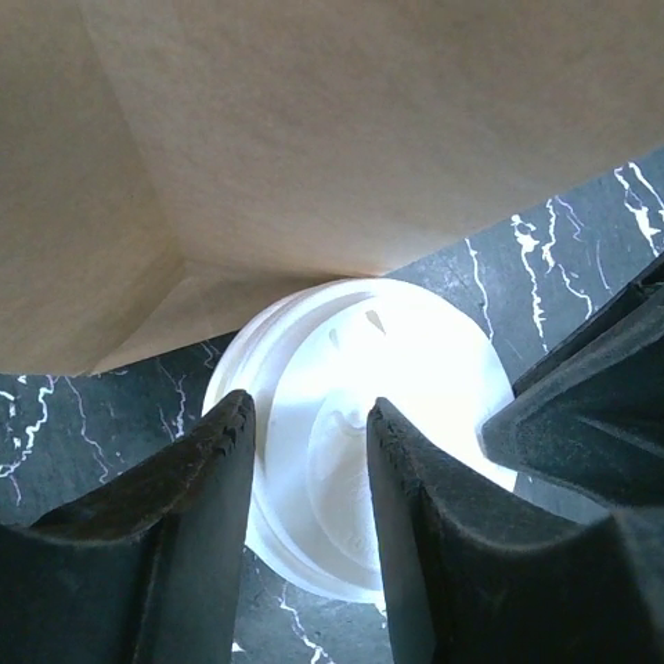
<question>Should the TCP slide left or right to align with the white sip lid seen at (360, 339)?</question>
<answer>right</answer>
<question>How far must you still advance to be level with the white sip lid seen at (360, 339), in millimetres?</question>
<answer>20</answer>
